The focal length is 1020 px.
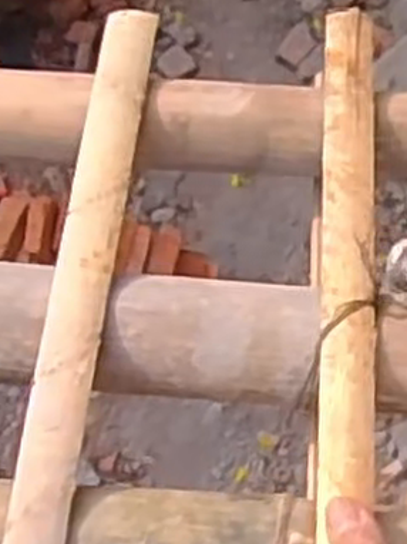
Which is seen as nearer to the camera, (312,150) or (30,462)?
(30,462)

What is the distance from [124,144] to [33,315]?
112 millimetres

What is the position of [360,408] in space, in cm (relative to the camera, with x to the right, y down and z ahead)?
(7.8, 6.8, 50.1)

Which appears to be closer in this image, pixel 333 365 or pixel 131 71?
pixel 333 365

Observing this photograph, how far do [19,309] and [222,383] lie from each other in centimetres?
11.3

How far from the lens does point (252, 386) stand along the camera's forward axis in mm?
534

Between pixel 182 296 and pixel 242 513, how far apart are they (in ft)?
0.393

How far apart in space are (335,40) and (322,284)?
15.5 centimetres

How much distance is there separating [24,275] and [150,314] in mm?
74

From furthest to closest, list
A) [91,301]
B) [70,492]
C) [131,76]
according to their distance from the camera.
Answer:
1. [131,76]
2. [91,301]
3. [70,492]

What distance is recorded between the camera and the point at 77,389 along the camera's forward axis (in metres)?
0.506

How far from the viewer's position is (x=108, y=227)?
0.552m

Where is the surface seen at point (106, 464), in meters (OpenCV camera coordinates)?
(-0.142, 0.279, 1.459)

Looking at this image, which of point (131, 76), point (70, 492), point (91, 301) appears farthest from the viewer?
point (131, 76)

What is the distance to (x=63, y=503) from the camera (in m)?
0.478

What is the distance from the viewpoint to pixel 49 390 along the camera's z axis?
0.504 metres

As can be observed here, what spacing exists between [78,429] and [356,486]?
0.455ft

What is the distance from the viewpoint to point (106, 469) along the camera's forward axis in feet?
4.764

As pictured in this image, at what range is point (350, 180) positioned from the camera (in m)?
0.562

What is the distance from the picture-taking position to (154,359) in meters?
0.531

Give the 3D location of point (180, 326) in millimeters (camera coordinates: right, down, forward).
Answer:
(-12, 29, 531)

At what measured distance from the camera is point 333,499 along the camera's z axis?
0.472 metres

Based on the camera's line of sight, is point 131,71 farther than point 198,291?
Yes
